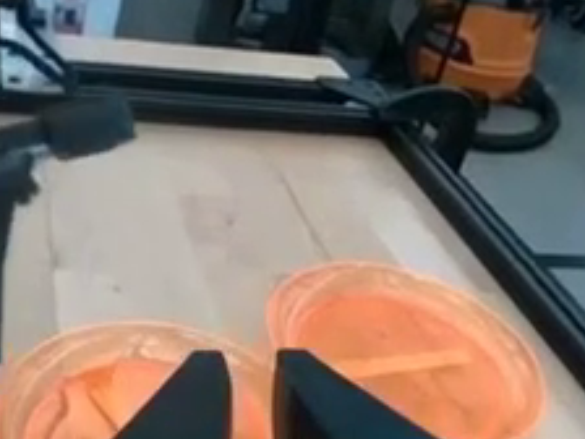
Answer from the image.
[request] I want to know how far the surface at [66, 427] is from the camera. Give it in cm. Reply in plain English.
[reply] I'd estimate 36.2 cm.
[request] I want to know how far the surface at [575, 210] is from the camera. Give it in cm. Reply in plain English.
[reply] I'd estimate 259.0 cm.
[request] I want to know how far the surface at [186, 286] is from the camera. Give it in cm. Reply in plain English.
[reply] I'd estimate 47.4 cm.
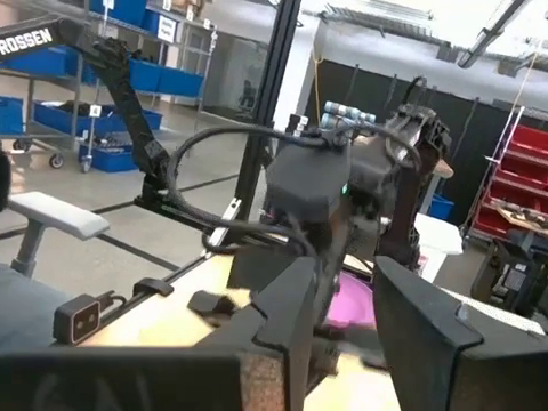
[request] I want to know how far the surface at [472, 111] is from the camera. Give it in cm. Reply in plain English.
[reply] I'd estimate 339.1 cm.
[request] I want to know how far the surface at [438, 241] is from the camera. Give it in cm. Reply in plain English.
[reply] I'd estimate 209.3 cm.
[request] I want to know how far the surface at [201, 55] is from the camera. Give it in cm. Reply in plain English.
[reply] I'd estimate 404.7 cm.
